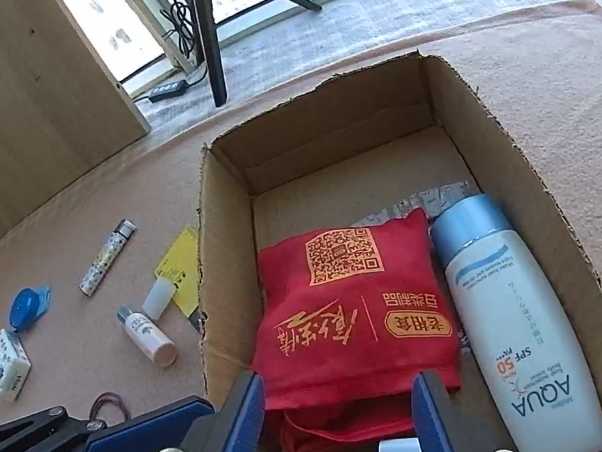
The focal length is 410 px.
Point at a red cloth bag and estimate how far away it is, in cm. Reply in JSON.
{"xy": [355, 320], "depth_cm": 18.1}
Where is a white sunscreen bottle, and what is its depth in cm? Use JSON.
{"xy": [520, 346], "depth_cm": 16.2}
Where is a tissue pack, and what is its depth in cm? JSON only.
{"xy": [8, 366], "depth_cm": 31.3}
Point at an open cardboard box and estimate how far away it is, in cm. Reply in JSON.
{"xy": [335, 128], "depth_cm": 27.3}
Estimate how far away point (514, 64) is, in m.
0.288
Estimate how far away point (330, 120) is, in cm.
26.7
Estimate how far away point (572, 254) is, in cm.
15.1
